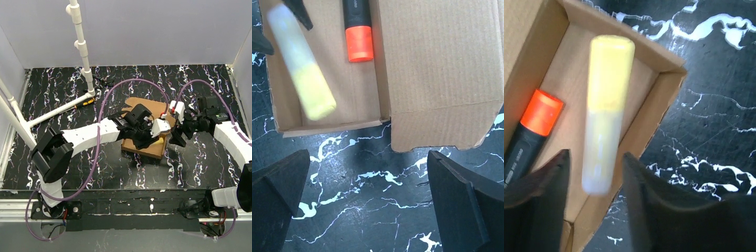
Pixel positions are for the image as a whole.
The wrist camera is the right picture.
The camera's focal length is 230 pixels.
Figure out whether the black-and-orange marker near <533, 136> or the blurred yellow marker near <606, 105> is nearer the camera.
the blurred yellow marker

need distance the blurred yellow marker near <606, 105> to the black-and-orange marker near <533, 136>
approx. 9.3 centimetres

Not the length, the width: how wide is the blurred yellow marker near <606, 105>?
approx. 2.1 centimetres

